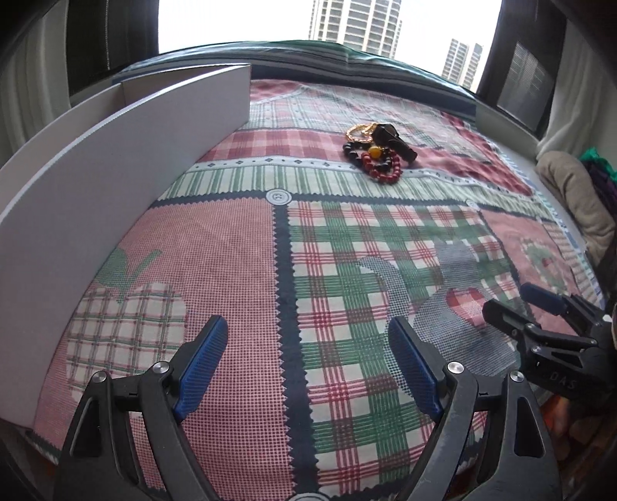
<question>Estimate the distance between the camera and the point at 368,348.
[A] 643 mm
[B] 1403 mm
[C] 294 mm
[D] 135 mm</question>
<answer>D</answer>
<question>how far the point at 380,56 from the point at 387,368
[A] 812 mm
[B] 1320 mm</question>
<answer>A</answer>
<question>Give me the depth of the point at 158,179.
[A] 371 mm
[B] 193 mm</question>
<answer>B</answer>
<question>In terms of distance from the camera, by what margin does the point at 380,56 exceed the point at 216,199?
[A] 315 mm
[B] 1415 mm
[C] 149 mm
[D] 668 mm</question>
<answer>A</answer>
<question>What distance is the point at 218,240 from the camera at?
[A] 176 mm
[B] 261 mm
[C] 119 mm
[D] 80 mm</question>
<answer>A</answer>
